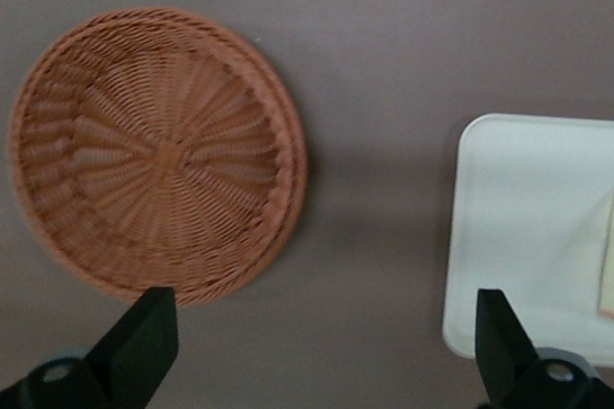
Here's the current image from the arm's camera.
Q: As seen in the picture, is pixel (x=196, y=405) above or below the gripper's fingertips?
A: below
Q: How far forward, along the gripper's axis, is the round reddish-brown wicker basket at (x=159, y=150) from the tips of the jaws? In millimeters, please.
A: ~365 millimeters
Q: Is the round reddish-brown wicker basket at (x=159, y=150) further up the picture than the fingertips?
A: yes
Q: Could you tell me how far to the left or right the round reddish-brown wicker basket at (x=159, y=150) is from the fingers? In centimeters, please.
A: left by 20.3 centimeters
